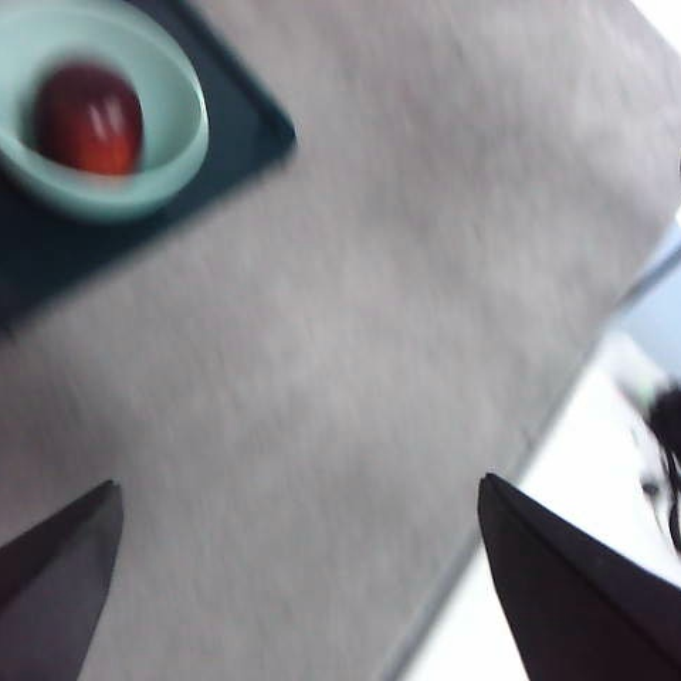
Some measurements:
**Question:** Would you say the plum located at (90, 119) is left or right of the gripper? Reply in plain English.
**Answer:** Horizontally, the plum located at (90, 119) is offset from the gripper to the left.

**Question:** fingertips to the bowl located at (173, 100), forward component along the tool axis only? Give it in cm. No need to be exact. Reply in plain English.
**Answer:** The approach-axis offset between the TCP and the bowl located at (173, 100) is 31 cm.

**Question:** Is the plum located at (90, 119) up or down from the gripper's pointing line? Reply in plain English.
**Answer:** For pointing at the plum located at (90, 119), the required vertical shift in the end effector's frame is up.

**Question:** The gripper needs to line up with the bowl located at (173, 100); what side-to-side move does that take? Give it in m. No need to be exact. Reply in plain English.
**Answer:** The side-to-side move that centers the gripper on the bowl located at (173, 100) is 0.08 m left.

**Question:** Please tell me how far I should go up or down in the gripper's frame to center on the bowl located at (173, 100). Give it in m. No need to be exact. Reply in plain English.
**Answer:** The gripper's vertical error to the bowl located at (173, 100), expressed in its own frame, is 0.07 m up.

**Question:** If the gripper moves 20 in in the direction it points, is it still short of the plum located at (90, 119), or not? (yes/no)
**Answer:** No

